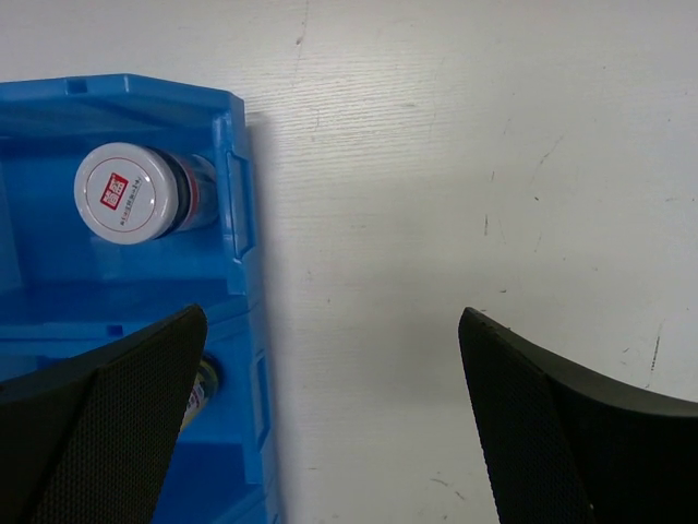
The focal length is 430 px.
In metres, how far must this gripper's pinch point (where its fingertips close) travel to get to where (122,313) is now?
0.19

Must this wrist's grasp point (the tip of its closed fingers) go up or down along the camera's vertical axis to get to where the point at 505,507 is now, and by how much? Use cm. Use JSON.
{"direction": "down", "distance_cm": 4.3}

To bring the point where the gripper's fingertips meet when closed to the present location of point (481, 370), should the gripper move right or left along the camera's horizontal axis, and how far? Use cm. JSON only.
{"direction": "right", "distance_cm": 4.5}

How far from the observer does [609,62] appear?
311 millimetres

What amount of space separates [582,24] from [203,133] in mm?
296

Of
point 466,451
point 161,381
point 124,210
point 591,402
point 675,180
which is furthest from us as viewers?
point 466,451

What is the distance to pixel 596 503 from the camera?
7.0 cm

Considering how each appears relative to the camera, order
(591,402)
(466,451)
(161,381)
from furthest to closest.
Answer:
1. (466,451)
2. (161,381)
3. (591,402)

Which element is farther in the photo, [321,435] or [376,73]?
[321,435]

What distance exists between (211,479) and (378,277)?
21.2 cm

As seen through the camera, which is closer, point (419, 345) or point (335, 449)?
point (419, 345)

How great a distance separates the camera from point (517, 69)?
316mm

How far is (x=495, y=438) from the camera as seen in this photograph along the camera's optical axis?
0.370 ft

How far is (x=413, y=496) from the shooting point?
38.6cm

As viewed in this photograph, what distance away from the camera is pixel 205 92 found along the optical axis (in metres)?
0.27

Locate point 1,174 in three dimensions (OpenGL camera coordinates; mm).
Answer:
(-296, 80, -359)

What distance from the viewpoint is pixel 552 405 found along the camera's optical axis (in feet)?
0.27

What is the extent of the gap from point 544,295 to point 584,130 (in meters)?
0.13

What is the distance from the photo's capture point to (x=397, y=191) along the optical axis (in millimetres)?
339

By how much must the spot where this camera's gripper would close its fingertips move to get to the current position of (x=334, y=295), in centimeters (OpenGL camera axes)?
(-0.6, -0.6, -20.9)

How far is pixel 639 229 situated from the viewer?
1.080 feet

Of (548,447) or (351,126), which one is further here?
(351,126)

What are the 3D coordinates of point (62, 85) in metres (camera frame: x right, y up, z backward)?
(-0.159, 0.101, -0.234)

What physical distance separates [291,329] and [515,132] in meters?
0.24

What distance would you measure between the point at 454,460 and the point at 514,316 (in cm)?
14.0

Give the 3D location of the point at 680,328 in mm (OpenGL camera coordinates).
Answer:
(266, -48, -340)

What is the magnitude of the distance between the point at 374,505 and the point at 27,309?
12.92 inches
